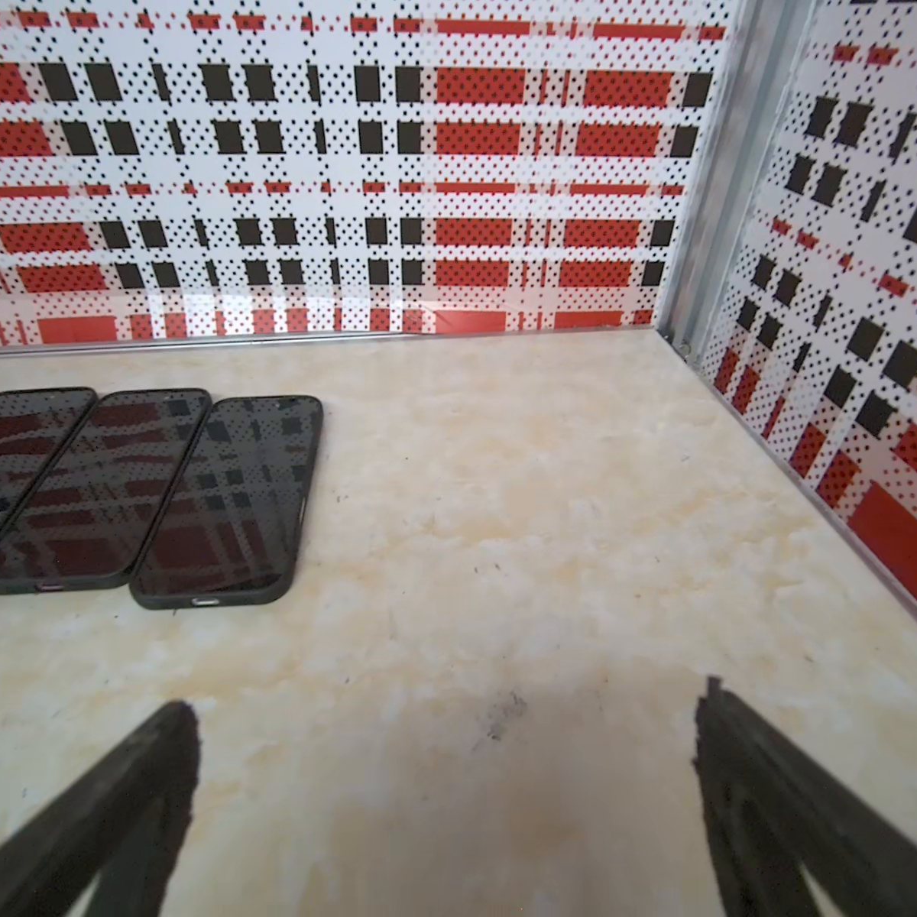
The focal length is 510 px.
Query: Going 10 cm along the direction the fingers point: short of the slim phone at (x=78, y=529) still?
Result: yes
Query: The black phone case at (x=68, y=584) is how far from the camera, in cm?
Result: 24.1
Query: Which side would I find the slim phone at (x=78, y=529) on relative to my fingers, left or right?
Result: left
Query: Estimate how far the black phone case at (x=68, y=584) sits to the left or right of the gripper tips. In cm, please. Use signs: + is right.
Result: -17.7
